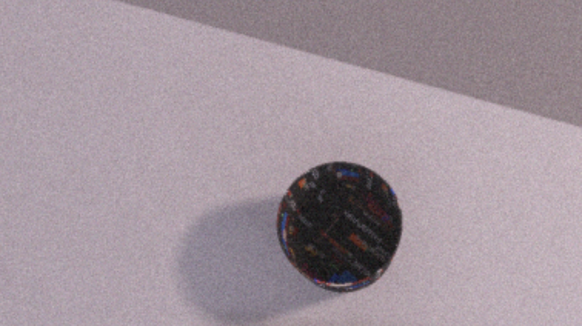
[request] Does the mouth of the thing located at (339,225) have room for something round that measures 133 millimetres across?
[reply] no
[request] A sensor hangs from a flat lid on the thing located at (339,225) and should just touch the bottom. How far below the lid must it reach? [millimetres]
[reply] 77
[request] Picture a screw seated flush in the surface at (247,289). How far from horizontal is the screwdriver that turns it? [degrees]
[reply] 90
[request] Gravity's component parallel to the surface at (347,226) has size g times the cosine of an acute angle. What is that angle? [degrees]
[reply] 90
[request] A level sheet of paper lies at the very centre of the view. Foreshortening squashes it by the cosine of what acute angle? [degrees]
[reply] 14
